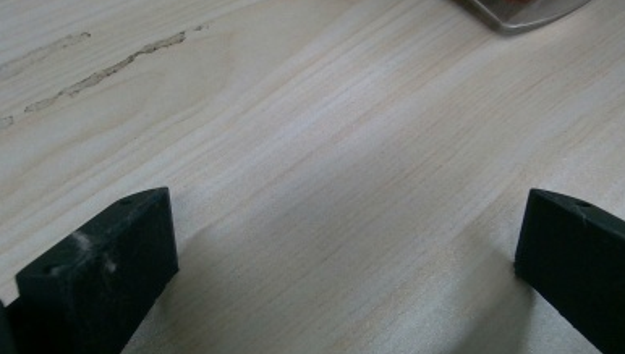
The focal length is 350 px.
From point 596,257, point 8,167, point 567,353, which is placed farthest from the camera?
point 8,167

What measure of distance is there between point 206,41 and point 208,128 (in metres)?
0.041

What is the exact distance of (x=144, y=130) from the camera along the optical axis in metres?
0.116

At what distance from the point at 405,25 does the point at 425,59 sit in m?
0.019

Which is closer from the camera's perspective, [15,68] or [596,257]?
[596,257]

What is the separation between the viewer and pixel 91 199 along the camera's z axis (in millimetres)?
106

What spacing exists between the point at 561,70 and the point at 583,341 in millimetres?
93

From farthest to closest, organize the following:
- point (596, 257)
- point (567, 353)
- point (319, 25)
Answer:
1. point (319, 25)
2. point (567, 353)
3. point (596, 257)

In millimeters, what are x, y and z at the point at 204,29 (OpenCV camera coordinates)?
(-42, -58, 137)

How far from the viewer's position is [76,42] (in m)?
0.135

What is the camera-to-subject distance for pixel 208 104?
0.121 m

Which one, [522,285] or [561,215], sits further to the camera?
[522,285]

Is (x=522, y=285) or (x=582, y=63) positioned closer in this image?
(x=522, y=285)

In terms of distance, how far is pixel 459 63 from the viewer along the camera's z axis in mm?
129

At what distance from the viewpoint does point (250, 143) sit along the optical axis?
0.374 ft

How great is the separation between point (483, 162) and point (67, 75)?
0.148 meters

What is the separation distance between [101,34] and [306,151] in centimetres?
9.7

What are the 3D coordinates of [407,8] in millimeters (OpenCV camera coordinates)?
(38, -68, 142)

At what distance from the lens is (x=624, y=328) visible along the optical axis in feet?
0.200

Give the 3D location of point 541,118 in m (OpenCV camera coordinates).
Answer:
(0.077, -0.020, 0.117)

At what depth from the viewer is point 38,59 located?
0.430 feet

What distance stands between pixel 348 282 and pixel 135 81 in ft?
0.333

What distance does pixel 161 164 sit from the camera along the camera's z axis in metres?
0.111
